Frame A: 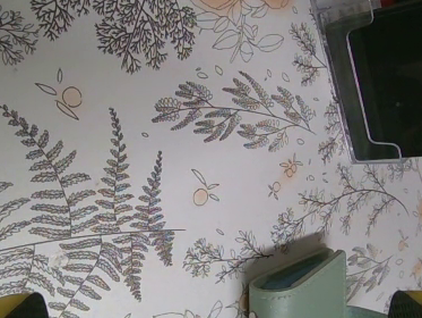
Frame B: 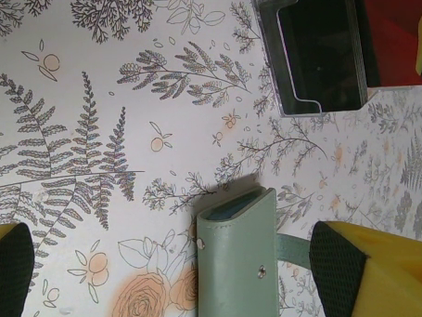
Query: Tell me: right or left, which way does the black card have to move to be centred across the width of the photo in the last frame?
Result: left
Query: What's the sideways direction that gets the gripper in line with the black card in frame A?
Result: right
